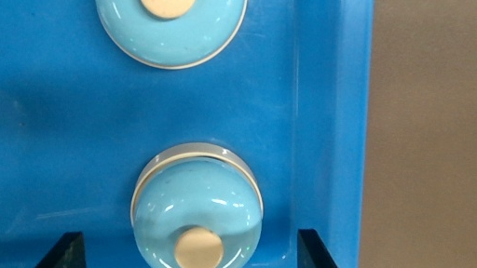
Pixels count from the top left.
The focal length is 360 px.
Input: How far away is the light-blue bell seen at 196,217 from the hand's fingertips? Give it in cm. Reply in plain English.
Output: My estimate: 2.1 cm.
